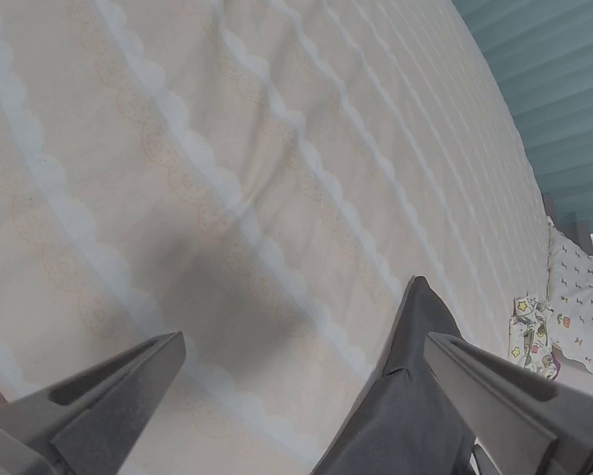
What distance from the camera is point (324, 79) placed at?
208 mm

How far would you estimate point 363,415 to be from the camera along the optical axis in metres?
0.184

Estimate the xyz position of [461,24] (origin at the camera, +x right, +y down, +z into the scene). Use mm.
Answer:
(615, -779, 676)

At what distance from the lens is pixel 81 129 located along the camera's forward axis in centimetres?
10.6

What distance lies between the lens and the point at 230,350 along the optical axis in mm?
142

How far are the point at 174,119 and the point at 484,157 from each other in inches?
22.80

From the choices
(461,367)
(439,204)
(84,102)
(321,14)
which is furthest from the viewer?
(439,204)

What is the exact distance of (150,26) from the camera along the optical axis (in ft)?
0.408

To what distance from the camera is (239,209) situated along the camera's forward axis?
0.505 feet

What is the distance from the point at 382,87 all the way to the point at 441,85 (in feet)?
0.718

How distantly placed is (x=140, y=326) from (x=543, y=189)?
2005mm

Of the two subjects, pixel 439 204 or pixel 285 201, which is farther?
pixel 439 204

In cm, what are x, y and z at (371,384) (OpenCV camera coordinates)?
(6.3, 12.6, 20.5)

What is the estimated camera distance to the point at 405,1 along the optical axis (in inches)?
14.68

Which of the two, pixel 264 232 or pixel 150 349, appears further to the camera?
pixel 264 232

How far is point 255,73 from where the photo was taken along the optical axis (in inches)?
6.59

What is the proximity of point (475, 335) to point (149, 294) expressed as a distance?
16.79 inches

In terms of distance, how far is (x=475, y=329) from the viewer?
1.121 feet

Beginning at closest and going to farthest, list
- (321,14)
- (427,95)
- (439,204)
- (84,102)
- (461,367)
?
(461,367) < (84,102) < (321,14) < (439,204) < (427,95)

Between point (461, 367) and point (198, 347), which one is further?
point (198, 347)

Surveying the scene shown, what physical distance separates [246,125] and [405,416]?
0.889ft

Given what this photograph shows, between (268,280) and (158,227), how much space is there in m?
0.071

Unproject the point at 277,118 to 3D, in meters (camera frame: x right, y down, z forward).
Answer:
(-0.014, -0.085, 0.176)
